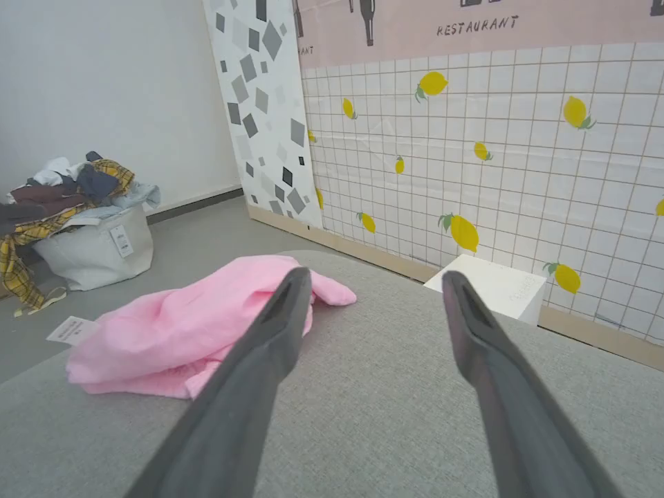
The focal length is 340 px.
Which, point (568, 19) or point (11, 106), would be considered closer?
point (568, 19)

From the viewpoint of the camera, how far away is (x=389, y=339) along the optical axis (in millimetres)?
321

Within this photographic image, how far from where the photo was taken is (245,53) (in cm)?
124.1

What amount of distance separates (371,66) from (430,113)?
8.33 inches

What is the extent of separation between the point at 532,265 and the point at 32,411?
87.1 centimetres

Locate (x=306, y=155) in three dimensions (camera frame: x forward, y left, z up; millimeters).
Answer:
(1214, 85, 329)

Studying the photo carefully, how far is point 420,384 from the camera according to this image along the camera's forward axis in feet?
0.874

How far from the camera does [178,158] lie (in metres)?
1.842

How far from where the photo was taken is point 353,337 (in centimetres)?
32.9

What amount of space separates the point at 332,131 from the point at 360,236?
356 millimetres

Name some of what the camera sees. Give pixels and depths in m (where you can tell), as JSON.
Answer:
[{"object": "garment", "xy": [198, 325], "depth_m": 0.275}, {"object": "lemon-print wall", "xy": [544, 139], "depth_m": 0.650}, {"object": "paper tag", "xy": [70, 328]}]

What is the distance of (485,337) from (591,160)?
0.722 m

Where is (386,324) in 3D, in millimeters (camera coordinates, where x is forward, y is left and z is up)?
(342, -56, -77)

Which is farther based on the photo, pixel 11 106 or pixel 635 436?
pixel 11 106

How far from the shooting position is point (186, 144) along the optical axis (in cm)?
184.5

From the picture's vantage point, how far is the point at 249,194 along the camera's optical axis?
5.371 ft

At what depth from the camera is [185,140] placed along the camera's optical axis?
1.837m

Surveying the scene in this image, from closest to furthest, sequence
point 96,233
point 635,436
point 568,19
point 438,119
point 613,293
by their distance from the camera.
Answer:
point 635,436 < point 568,19 < point 613,293 < point 438,119 < point 96,233
